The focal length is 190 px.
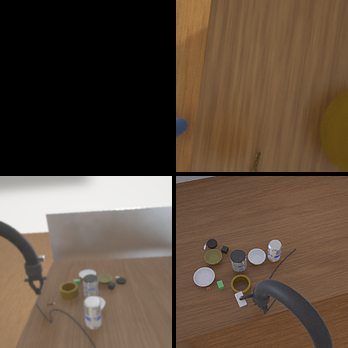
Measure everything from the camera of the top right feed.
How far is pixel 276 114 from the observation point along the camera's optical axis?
19.8cm

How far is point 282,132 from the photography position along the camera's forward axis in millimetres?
198

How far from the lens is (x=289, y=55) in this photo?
20.3 centimetres

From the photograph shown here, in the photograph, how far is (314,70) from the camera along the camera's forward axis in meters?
0.205

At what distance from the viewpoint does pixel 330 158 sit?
0.646 ft

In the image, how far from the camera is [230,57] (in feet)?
0.637

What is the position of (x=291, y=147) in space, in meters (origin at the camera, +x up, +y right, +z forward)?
(-0.062, 0.029, 0.199)

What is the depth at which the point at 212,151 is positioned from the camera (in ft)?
0.614

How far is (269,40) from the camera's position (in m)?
0.200

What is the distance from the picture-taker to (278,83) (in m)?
0.200
